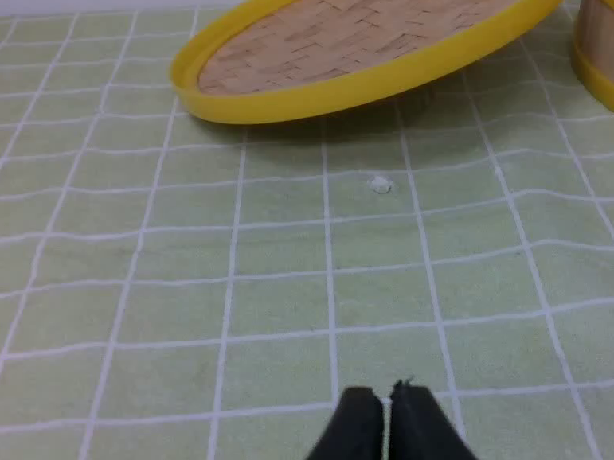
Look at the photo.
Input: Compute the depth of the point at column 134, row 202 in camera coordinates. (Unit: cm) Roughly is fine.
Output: 40
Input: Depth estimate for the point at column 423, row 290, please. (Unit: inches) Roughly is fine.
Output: 13
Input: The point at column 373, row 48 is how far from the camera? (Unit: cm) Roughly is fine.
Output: 48
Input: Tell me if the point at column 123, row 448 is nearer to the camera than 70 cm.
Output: yes
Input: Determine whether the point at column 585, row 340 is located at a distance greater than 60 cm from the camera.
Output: no
